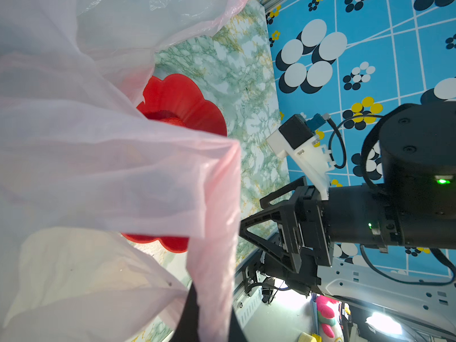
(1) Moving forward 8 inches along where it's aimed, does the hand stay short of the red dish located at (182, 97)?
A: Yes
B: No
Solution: A
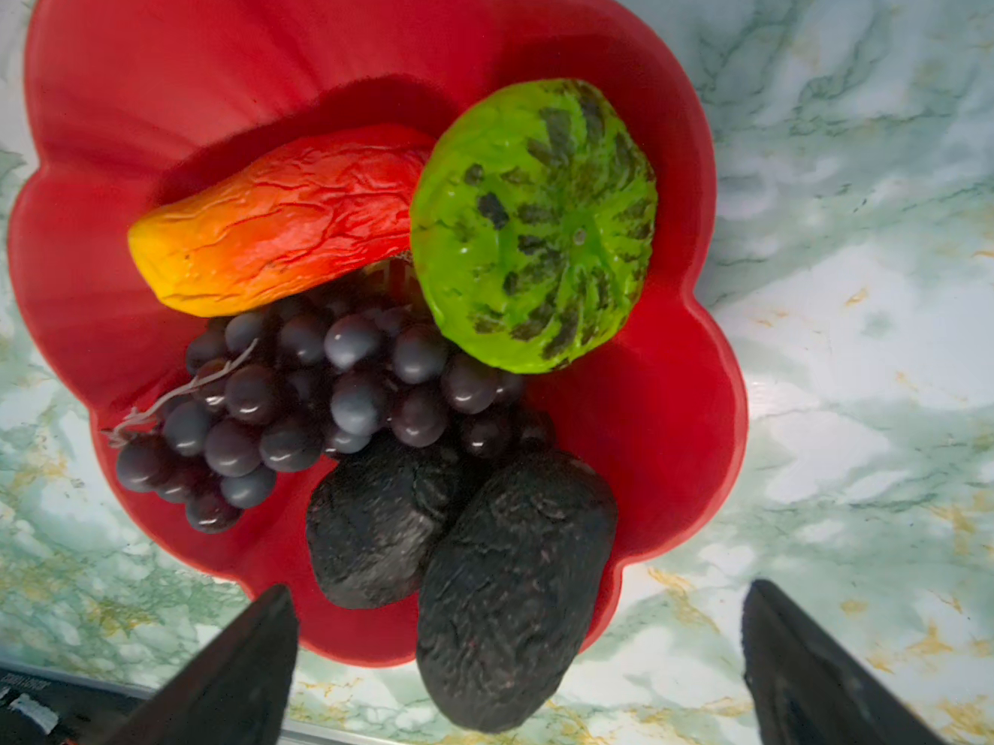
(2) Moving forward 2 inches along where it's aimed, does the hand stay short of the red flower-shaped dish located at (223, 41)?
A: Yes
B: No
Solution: A
